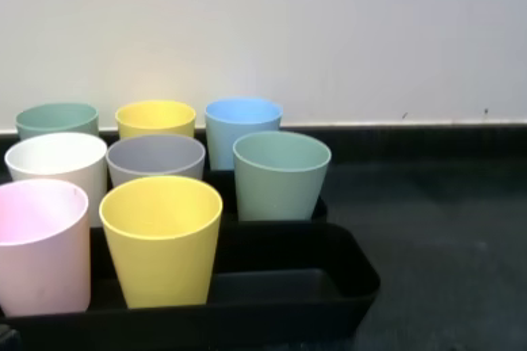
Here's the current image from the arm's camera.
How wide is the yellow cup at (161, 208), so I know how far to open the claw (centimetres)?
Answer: 6.1 cm
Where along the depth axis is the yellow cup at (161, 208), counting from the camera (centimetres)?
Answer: It's roughly 29.5 cm from the lens.
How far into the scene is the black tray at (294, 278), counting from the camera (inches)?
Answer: I'd estimate 13.7 in.
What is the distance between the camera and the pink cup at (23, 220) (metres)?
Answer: About 0.290 m from the camera.
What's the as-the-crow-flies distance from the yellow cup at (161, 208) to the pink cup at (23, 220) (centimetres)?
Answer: They're about 9.2 cm apart.
